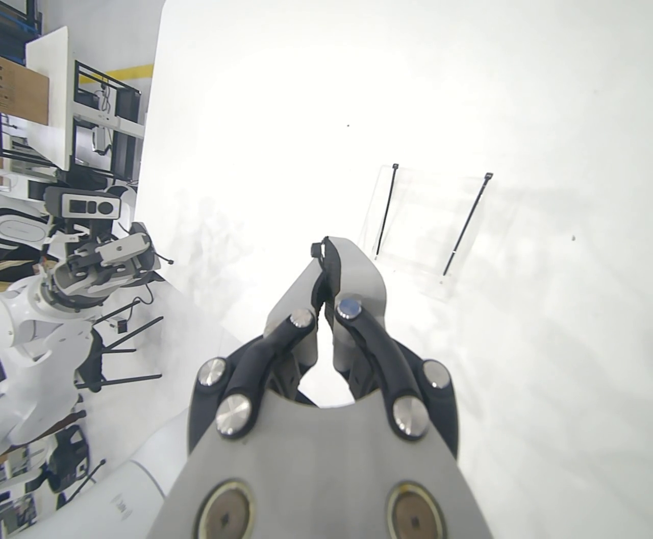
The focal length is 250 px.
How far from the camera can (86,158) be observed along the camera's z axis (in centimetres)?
208.7

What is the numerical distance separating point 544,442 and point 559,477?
0.096 feet

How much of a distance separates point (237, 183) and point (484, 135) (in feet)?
1.123

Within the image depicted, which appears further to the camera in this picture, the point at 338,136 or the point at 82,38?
the point at 82,38

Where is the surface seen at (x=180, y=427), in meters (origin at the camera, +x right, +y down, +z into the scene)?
(-0.293, 0.330, 0.440)

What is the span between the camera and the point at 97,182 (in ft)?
6.192

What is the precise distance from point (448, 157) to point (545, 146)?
7.2 cm

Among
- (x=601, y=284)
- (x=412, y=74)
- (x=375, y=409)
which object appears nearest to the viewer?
(x=375, y=409)

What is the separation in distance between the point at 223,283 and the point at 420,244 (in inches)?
13.16

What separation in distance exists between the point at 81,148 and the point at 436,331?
3.239 meters

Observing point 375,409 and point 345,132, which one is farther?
point 345,132

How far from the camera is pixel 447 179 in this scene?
0.228 m

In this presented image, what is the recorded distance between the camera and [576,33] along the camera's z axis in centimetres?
17.7

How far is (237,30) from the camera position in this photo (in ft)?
1.200

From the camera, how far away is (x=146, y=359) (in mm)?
2222

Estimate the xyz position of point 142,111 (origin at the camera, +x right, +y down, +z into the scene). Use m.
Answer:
(-1.411, -1.096, 1.684)

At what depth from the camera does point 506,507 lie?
8.28 inches

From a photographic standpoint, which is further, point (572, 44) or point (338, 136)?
point (338, 136)

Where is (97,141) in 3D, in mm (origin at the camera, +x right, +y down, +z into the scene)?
(-2095, -1043, 2016)

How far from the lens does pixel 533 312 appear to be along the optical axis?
20.0 centimetres

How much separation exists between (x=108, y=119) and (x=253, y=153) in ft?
4.493

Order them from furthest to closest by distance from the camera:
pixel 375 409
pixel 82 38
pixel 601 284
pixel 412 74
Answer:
pixel 82 38, pixel 412 74, pixel 601 284, pixel 375 409

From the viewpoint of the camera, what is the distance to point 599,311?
0.590 ft
